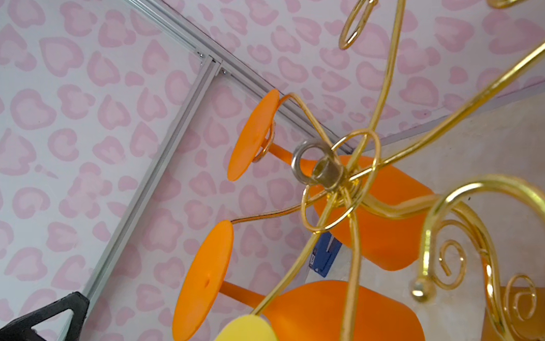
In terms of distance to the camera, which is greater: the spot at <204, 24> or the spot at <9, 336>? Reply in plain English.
It's the spot at <204, 24>.
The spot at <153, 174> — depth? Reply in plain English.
It's 72.6 centimeters away.
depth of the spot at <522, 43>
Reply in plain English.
It's roughly 49.9 centimeters from the lens.
